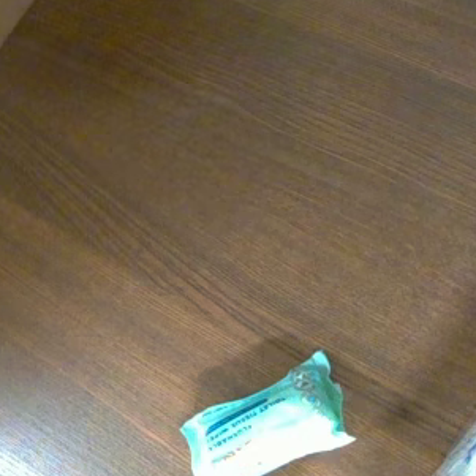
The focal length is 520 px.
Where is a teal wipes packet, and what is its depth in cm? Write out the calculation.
Pixel: (250, 434)
Edge pixels: (194, 473), (342, 397)
Size in pixels = √((342 - 194)² + (473 - 397)²) = 166 px
Physical size ≈ 11.3 cm
Distance from the camera = focal length × physical size / size in pixels = 520 × 11.3 / 166 = 35.4 cm
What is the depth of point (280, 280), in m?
0.412
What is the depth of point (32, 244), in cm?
46.5
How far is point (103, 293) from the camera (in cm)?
43.8
